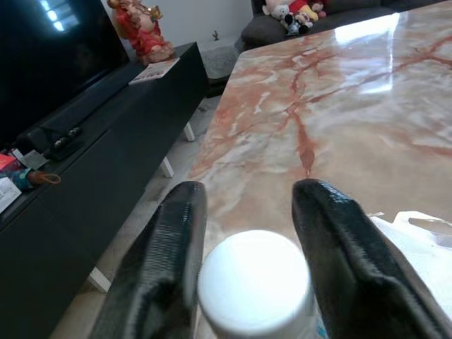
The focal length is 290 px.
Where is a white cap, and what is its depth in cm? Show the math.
Location: (256, 283)
Edge pixels: (198, 284), (311, 284)
Size in pixels = 311 − 198 = 113 px
Real size ≈ 2.8 cm
Depth = focal length × real size / size in pixels = 290 × 2.8 / 113 = 7.2 cm
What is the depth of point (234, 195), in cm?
31.0
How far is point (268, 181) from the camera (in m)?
0.31
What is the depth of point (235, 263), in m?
0.07
